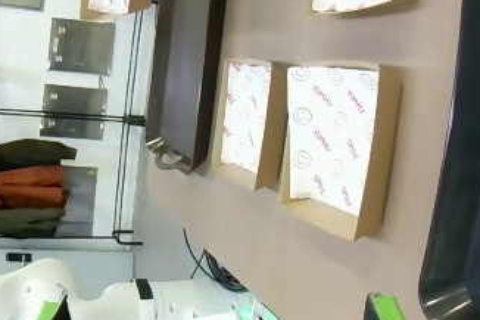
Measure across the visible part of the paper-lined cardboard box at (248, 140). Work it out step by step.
Actual size ≈ 15.1 cm
Opposite edges: (242, 186), (259, 61)
Apparent size = sqrt((259 - 242)^2 + (186 - 61)^2) = 126 px
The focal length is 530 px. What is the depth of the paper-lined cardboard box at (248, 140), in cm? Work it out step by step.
Depth = focal length * actual size / apparent size = 530 * 15.1 / 126 = 63.5 cm
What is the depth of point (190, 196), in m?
0.859
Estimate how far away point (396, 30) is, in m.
0.423
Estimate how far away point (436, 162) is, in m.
0.375
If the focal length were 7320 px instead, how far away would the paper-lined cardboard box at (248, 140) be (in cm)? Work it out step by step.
Depth = focal length * actual size / apparent size = 7320 * 15.1 / 126 = 877.2 cm
